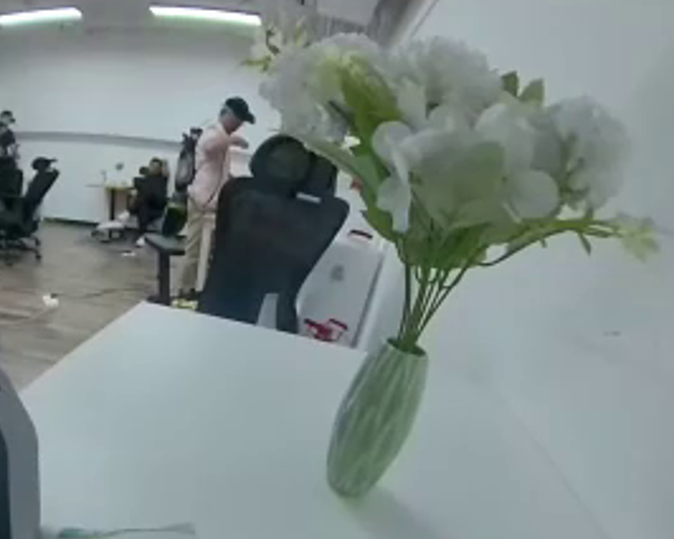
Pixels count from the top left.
Which one is deeper in the image, the spot at pixel (376, 433) or the spot at pixel (416, 150)? spot at pixel (376, 433)
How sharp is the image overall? Slightly blurry and low resolution
Judging from the image, how far is the vase seen at (371, 418) from the spot at pixel (130, 94), in cm? Just the number. 623.9
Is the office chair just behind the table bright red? No, the office chair just behind the table is black.
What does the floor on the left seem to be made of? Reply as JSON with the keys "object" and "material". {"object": "floor", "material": "wood or wood-look planks"}
Checking: how far is the vase seen at (371, 418) from my camera right now, in cm? Just the number. 25.8
Is the spot at pixel (130, 94) out past 330 cm from the camera? yes
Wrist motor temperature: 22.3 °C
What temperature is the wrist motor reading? The wrist motor is reading 22.3 °C.
